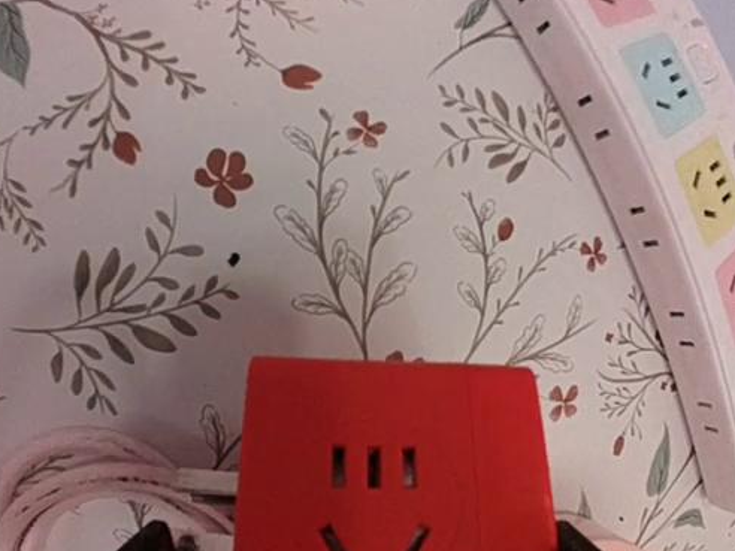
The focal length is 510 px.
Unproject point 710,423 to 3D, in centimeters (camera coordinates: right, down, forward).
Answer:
(13.9, 5.8, 16.8)

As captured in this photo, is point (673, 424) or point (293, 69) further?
point (673, 424)

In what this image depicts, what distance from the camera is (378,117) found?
0.155 m

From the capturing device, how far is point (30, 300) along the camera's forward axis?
126mm

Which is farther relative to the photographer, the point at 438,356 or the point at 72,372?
the point at 438,356

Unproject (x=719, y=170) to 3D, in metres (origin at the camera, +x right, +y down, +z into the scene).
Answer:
(0.131, -0.040, 0.156)

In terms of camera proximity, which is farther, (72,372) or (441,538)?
(72,372)

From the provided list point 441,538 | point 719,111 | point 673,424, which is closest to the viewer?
point 441,538

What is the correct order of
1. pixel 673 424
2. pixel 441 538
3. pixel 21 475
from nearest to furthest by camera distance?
pixel 441 538
pixel 21 475
pixel 673 424

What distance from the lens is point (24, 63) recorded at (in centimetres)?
12.6

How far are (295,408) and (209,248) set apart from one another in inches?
2.65

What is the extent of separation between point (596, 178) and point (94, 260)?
0.557ft

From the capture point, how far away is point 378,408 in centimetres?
9.2

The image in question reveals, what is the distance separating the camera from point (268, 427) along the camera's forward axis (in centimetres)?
8.8

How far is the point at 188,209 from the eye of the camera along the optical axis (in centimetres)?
13.9

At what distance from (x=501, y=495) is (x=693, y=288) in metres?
0.117

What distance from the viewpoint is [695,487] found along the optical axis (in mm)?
188

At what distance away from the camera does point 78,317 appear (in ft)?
0.426

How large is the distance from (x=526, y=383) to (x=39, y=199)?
0.139 metres

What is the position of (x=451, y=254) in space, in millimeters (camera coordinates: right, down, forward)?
(27, -7, 159)

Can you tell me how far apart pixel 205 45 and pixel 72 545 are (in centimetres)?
16.2

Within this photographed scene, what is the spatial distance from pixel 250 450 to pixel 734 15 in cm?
24.2

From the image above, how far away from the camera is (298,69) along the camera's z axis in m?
0.149
